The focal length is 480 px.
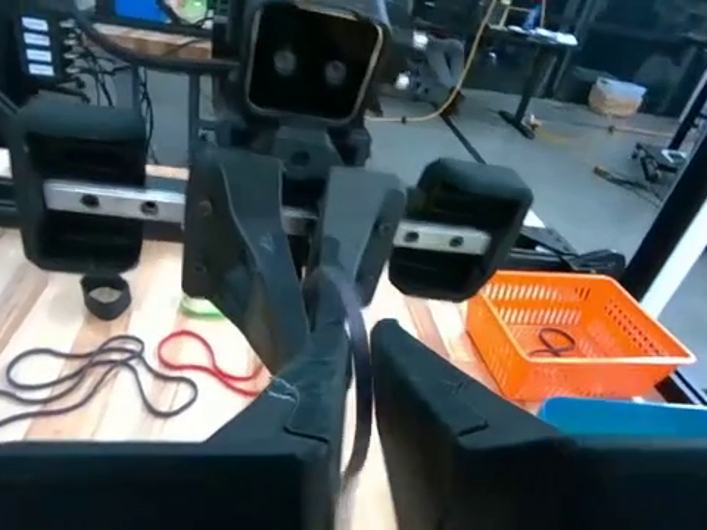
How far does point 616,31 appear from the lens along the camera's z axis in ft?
14.21

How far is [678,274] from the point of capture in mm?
1643

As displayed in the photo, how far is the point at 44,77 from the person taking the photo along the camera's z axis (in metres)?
1.40

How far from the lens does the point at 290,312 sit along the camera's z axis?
127 mm

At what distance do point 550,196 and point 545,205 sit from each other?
19.8 cm

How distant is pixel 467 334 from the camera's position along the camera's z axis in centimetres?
45.0

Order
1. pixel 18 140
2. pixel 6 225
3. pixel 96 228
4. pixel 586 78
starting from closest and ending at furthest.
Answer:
pixel 18 140, pixel 96 228, pixel 6 225, pixel 586 78

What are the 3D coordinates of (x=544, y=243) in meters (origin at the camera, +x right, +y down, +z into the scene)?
(0.226, -0.026, 0.586)

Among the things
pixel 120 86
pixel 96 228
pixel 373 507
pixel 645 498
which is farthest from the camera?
pixel 120 86

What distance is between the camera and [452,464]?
62 mm

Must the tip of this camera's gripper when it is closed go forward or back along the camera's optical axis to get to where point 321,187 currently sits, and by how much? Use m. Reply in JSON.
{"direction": "forward", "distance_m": 0.068}

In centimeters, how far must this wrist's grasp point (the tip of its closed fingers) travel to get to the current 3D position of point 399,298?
37.2

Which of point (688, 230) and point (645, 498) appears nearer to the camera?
point (645, 498)

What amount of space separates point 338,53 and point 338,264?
0.247 ft

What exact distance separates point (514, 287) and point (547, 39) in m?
3.91

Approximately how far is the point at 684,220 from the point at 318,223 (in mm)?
1708

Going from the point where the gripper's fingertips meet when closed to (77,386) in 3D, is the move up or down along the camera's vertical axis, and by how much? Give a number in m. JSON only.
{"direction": "down", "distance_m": 0.067}

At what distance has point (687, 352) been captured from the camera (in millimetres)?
388

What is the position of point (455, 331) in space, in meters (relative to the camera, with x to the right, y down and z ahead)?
(0.093, 0.062, 0.451)

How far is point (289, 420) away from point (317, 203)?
0.13 metres

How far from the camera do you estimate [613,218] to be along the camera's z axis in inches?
117.19

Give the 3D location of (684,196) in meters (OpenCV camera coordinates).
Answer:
(1.001, -0.208, 1.514)

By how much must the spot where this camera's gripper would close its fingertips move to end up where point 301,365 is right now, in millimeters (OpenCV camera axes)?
(-12, -1, -31)

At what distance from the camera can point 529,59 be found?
13.792ft

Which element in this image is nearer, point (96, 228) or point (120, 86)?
point (96, 228)

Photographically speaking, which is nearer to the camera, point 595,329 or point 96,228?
point 96,228

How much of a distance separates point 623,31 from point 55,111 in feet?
17.25
